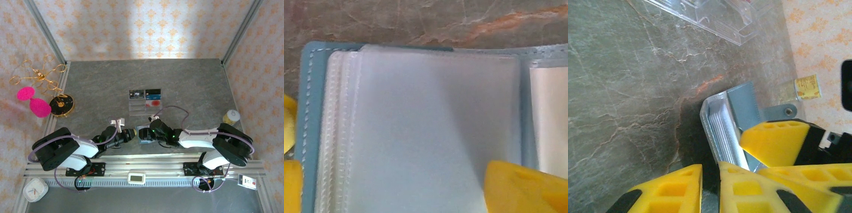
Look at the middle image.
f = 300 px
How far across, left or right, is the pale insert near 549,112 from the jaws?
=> Right by 52 mm.
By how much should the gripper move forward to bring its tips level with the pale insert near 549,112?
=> ~13 mm.
